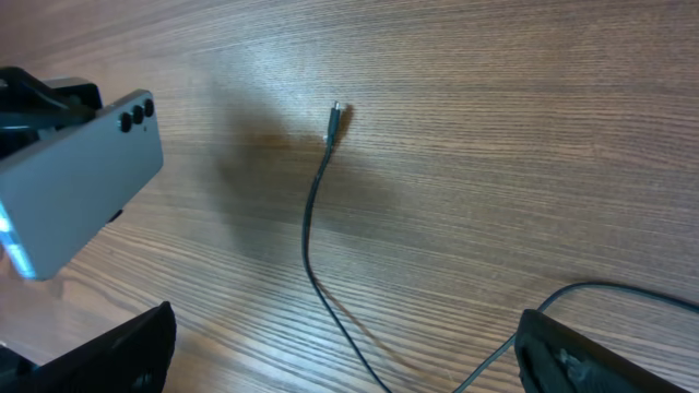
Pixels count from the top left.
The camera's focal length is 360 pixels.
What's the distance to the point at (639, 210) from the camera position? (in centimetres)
About 24.0 cm from the camera.
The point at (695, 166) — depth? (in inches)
It's about 8.9 in away.
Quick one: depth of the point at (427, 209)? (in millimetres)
303 mm.
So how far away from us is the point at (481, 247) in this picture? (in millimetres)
286 mm from the camera.
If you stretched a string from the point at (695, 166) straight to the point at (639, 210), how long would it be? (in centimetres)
My estimate is 4.0 cm.
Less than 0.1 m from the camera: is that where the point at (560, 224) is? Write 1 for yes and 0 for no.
0
